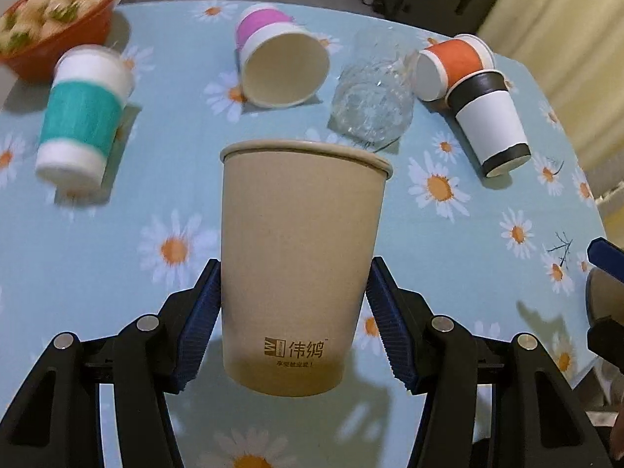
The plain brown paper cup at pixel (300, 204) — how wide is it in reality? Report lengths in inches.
I'd say 2.1 inches.
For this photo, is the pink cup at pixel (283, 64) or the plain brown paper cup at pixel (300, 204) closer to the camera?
The plain brown paper cup is closest.
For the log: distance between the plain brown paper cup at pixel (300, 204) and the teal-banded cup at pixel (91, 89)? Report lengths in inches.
They're about 7.1 inches apart.
